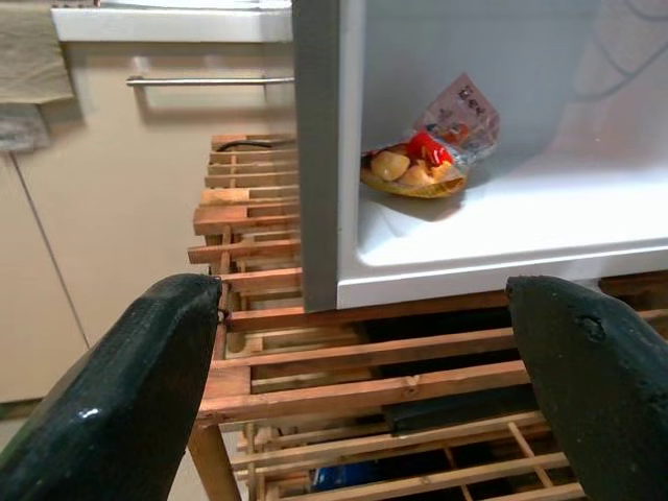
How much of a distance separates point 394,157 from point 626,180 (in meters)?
0.259

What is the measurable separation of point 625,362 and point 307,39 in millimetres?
202

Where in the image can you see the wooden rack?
(313, 385)

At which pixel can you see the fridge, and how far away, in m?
(318, 158), 0.245 m

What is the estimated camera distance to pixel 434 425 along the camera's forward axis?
1.305ft

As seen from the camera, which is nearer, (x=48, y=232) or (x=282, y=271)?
(x=282, y=271)

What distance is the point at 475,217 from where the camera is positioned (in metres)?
0.337

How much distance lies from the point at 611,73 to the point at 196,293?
531 millimetres

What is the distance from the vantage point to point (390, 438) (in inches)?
14.60

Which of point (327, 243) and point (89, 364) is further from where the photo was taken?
point (327, 243)

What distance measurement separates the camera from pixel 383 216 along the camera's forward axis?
0.331 meters

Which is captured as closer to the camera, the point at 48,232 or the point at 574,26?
the point at 574,26

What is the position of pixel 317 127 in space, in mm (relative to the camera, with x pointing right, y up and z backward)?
(-9, 66, -236)

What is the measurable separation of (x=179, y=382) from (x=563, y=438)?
72mm

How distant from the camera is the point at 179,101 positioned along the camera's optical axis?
2.020ft

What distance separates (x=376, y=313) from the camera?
1.022 feet

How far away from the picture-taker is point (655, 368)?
0.200 feet

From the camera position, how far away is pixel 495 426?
15.45 inches

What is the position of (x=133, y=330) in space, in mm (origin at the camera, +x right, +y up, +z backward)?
(-32, -13, -67)
